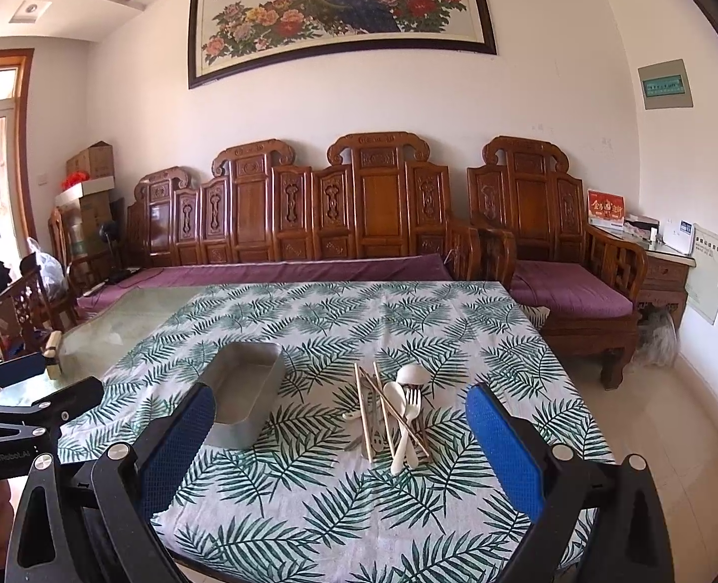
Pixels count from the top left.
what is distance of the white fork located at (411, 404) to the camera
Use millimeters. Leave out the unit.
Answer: 436
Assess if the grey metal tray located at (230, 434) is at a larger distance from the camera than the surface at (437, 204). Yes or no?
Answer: No
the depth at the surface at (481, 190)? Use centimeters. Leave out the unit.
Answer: 142.2
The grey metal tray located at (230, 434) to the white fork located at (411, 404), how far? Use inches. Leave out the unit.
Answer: 10.4
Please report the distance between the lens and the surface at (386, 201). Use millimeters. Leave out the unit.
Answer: 1495
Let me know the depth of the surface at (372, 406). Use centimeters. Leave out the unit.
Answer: 44.8
